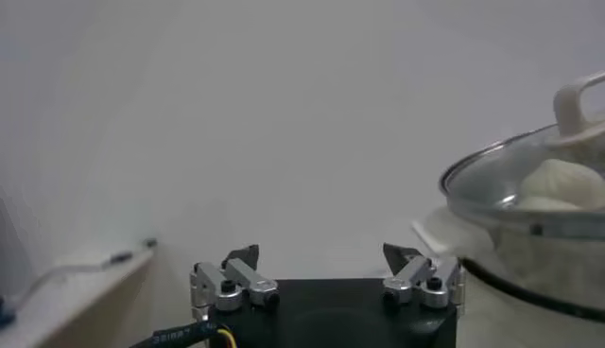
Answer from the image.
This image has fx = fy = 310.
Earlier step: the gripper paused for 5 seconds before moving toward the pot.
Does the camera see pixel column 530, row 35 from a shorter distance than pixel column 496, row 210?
No.
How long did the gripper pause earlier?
The gripper paused for 5 seconds.
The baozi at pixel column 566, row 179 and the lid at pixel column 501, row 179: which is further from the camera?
The lid.
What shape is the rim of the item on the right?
The rim is round.
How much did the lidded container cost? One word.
Unknown
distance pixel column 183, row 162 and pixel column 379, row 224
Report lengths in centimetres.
40.6 centimeters.
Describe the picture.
A robot gripper with two metal-jointed fingers faces a plain pale wall, with a clear-lidded pot or steamer holding a whitish bun-like item on the right.
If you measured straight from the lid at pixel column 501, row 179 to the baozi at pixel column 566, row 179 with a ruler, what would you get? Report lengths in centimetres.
6.5 centimeters.
